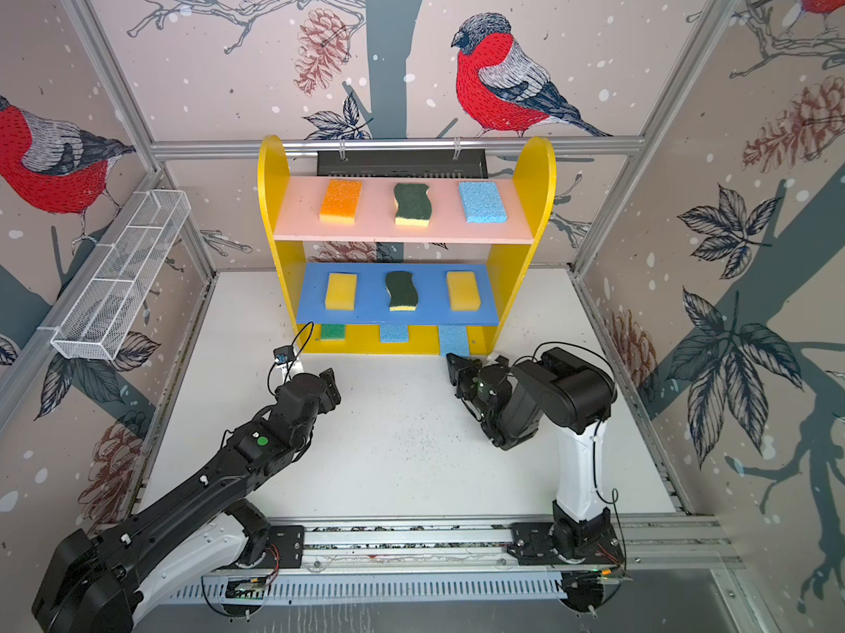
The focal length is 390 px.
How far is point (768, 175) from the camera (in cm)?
64.2
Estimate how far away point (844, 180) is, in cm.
53.7
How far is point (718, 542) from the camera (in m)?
0.757
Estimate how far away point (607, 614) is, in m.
0.685
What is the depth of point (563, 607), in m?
0.690
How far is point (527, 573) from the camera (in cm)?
72.1
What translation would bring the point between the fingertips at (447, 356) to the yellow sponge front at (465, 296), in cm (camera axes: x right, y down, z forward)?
3.3, -15.7, -5.4
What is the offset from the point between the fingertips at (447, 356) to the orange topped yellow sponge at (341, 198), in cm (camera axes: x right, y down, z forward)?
-25.5, -34.8, -23.5
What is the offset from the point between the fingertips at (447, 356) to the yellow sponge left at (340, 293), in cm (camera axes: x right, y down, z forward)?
-27.3, -16.2, -5.0
